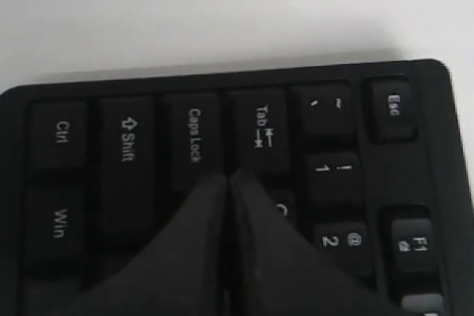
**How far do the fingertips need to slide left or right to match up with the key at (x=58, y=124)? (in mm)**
47 millimetres to the left

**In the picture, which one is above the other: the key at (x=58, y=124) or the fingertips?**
the key at (x=58, y=124)

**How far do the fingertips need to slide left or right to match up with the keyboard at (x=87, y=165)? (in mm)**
38 millimetres to the left

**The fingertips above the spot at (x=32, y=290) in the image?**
yes

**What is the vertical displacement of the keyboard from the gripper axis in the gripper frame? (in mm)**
6 millimetres up

